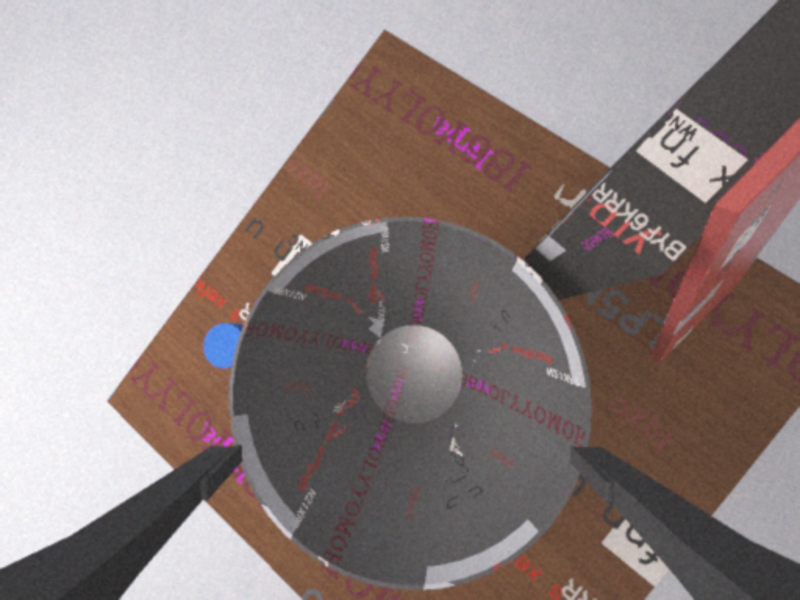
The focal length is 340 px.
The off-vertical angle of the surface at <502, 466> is 34 degrees.
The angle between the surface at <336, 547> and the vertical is 20 degrees.
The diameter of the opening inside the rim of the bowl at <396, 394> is 7.2 in.
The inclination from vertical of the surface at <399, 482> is 37 degrees.
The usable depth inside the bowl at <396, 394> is 3.3 in.
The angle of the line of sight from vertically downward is 9 degrees.
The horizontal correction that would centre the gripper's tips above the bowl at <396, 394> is 0.6 in.
